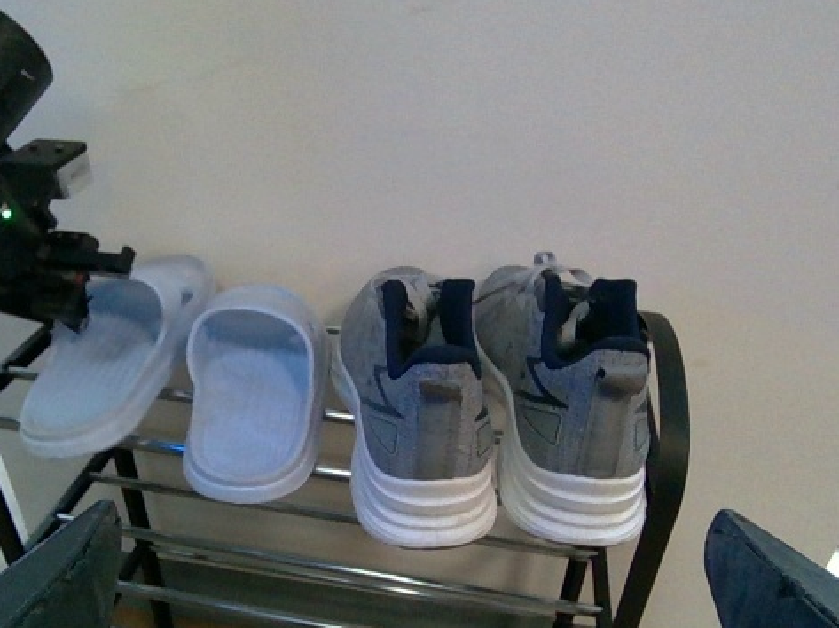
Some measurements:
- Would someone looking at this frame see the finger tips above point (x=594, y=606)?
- Yes.
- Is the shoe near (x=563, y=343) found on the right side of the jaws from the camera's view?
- Yes.
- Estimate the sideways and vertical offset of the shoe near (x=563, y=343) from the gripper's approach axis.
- Right: 0.104 m, down: 0.112 m.
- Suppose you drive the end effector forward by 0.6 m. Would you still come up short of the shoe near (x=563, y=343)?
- No.
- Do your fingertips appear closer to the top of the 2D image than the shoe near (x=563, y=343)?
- No.
